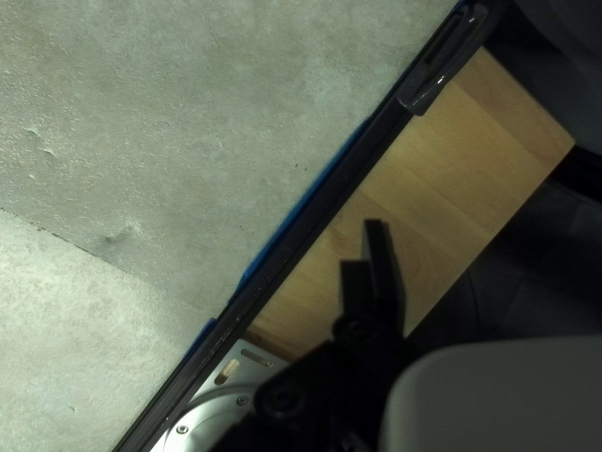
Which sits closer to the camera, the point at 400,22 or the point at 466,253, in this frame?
The point at 400,22.

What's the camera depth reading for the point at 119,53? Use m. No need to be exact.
About 0.33 m.

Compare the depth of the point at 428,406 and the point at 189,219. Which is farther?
The point at 189,219.

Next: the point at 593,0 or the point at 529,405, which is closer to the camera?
The point at 529,405.

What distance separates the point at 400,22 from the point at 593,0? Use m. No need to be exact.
About 0.12 m.

